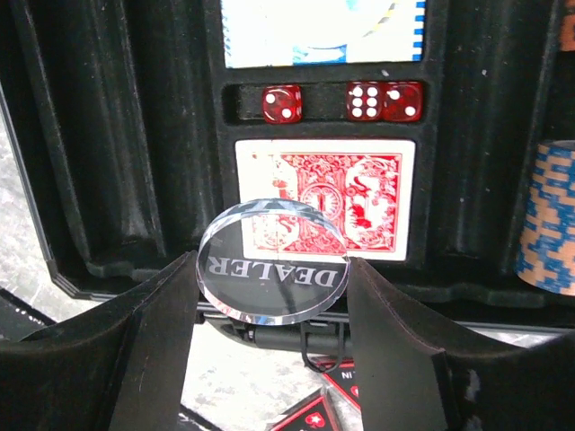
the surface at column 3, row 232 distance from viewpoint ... 29.2 centimetres
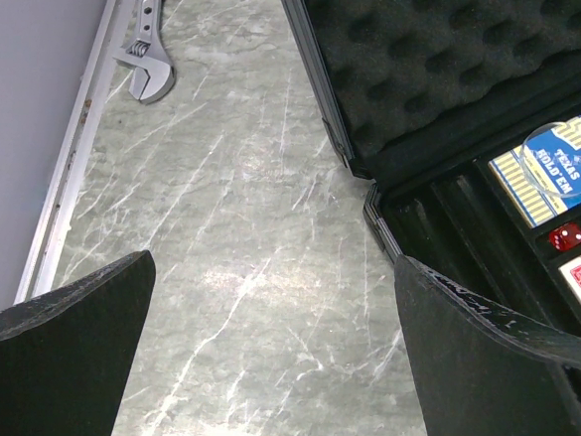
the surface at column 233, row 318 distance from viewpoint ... 38.0 centimetres
